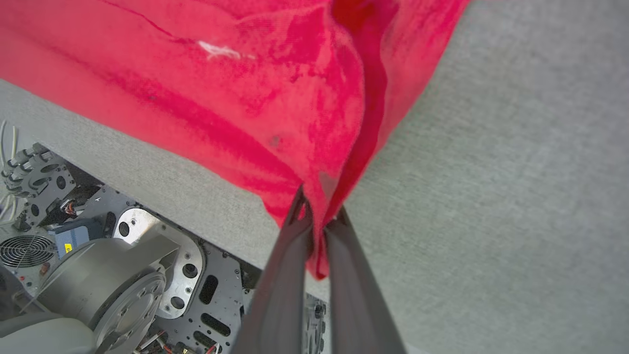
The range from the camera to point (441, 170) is 118 millimetres.
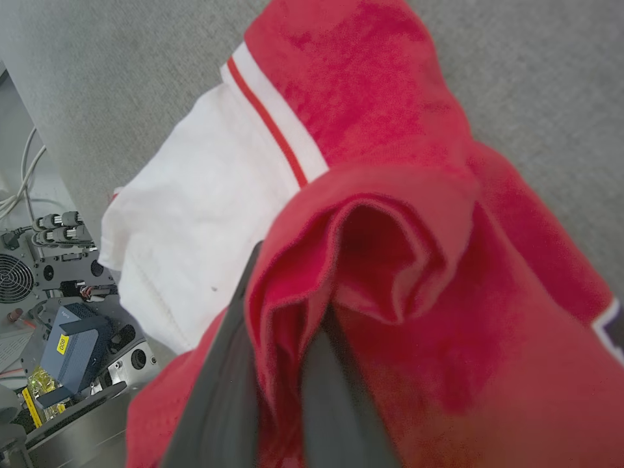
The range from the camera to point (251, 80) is 121 millimetres.
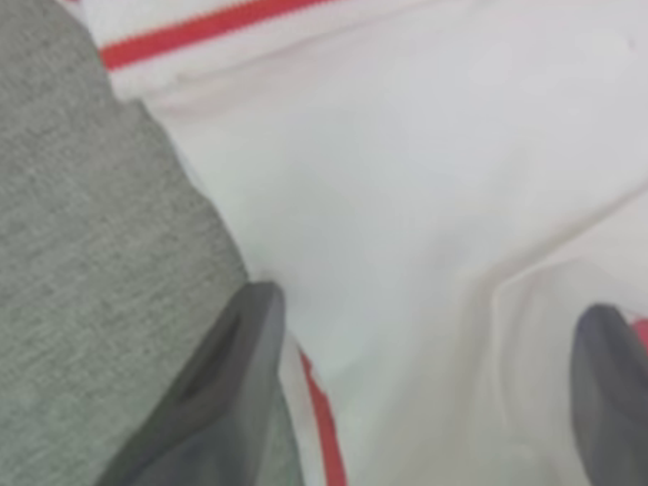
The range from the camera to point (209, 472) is 81 millimetres.
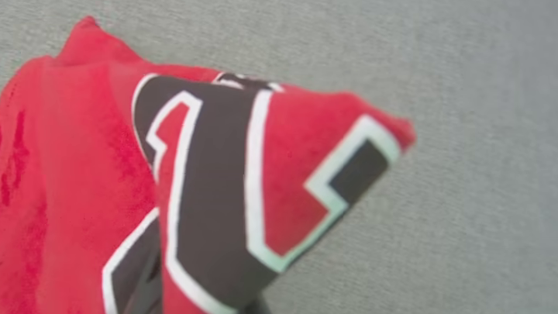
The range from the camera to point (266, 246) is 67 millimetres.
